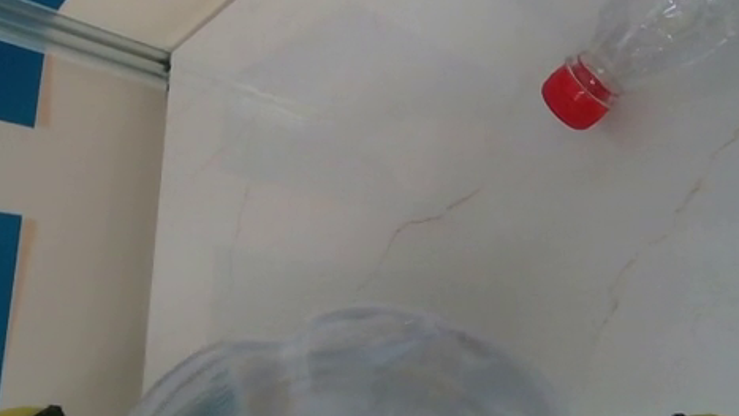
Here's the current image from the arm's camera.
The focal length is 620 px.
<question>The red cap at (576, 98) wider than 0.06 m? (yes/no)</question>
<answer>no</answer>
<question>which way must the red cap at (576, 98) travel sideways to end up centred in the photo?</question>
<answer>left</answer>
